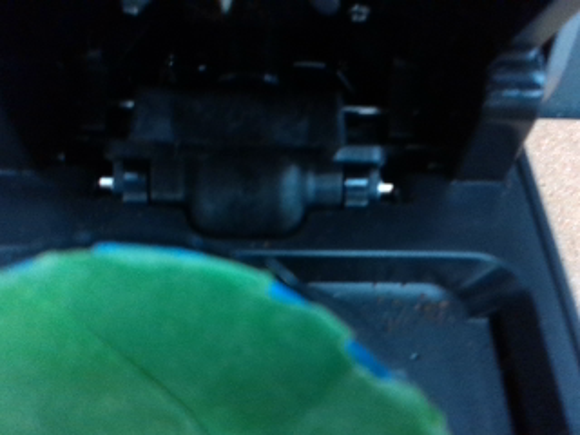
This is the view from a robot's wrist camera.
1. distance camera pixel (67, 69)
4.5 inches
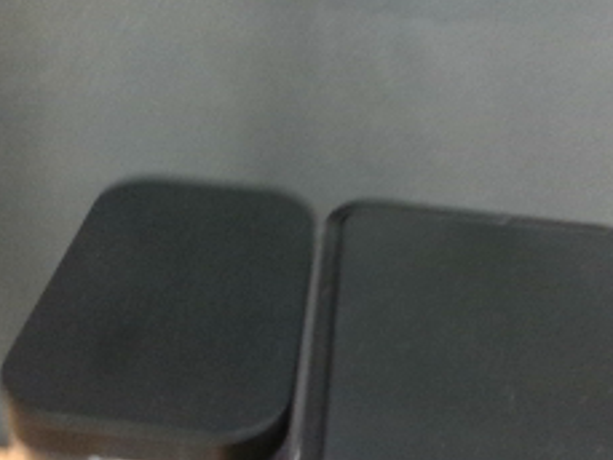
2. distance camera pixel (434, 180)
17.7 inches
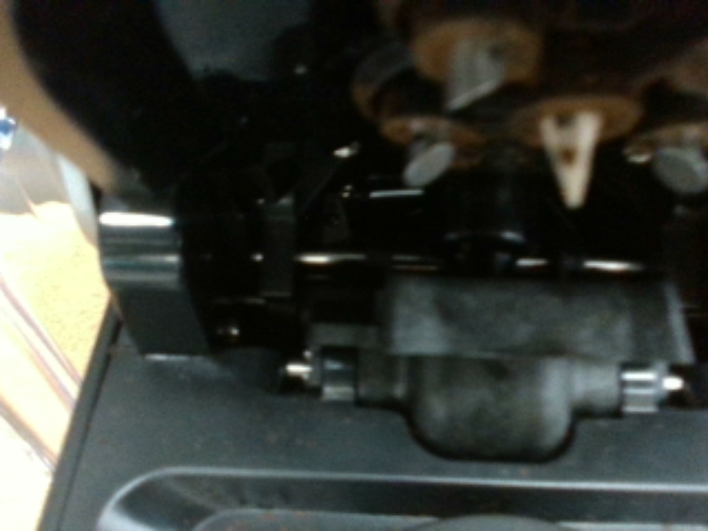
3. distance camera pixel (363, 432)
3.7 inches
